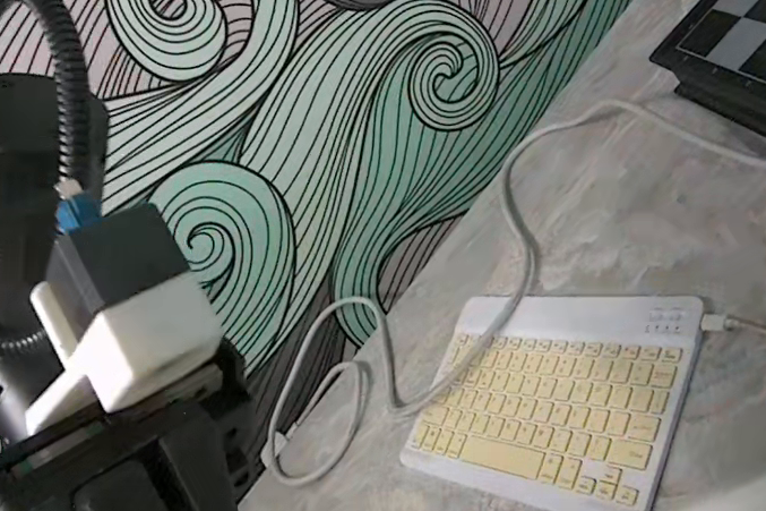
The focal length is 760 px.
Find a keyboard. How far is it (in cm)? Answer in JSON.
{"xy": [548, 433], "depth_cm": 53.4}
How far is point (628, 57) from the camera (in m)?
0.745
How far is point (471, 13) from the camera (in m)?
0.810
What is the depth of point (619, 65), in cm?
75.0
